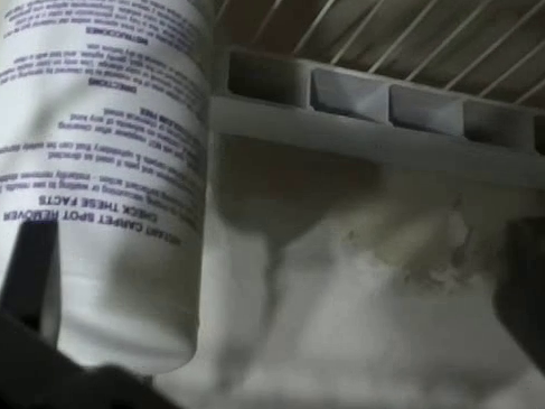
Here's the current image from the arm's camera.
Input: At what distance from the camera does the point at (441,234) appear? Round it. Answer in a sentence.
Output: The camera is 23 in from the point at (441,234).
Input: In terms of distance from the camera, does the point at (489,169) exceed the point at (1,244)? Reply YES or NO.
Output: YES
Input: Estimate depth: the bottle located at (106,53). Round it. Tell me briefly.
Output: Roughly 10 in from the viewpoint.
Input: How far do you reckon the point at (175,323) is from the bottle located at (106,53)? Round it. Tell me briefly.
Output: Roughly 3 in in a straight line.
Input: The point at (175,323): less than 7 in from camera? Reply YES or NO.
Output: NO
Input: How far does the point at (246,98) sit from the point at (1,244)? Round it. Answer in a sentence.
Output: It's about 10 in.
